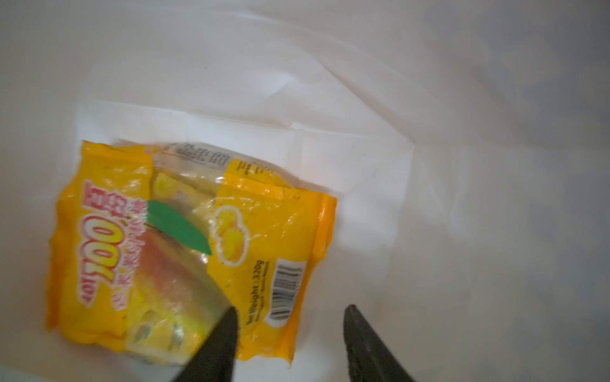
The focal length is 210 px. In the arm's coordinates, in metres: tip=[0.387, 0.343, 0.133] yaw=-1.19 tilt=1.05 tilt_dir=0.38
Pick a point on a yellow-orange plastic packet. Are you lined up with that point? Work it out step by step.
Yellow-orange plastic packet: at (187, 216)
Spot straight below the gripper: (293, 325)
Gap right in the image ≈ -0.073 m
Gap up in the image ≈ 0.056 m
Image right, in the arm's axes = (cos(yaw), sin(yaw)) = (cos(-1.19), sin(-1.19)) = (0.372, -0.928)
Image up, in the arm's axes = (-sin(yaw), cos(yaw)) = (0.928, 0.372)
Move = gap right * image right + gap up * image up = -0.073 * (0.372, -0.928) + 0.056 * (0.928, 0.372) = (0.025, 0.089) m
Target = tip + move = (0.387, 0.343) + (0.025, 0.089) = (0.412, 0.432) m
Distance to move = sqrt(0.025^2 + 0.089^2) = 0.092 m
Lined up (within 0.02 m)? 0.092 >= 0.02, so no
